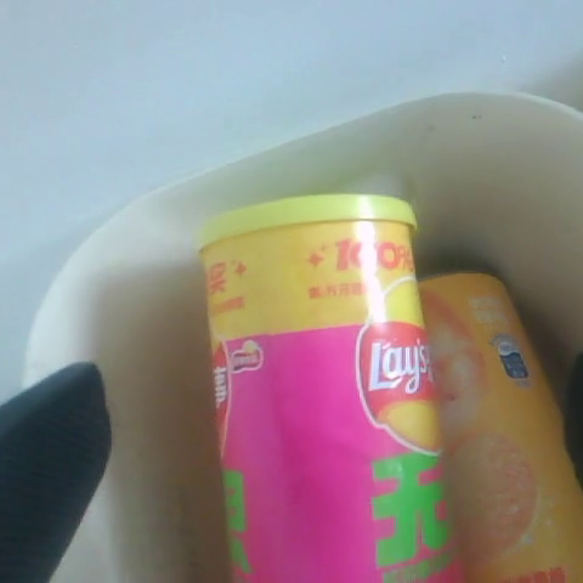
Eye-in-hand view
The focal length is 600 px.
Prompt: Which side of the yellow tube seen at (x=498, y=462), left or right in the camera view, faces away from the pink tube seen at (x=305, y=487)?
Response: Right

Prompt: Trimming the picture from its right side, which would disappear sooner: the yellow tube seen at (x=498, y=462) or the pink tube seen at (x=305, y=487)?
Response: The yellow tube

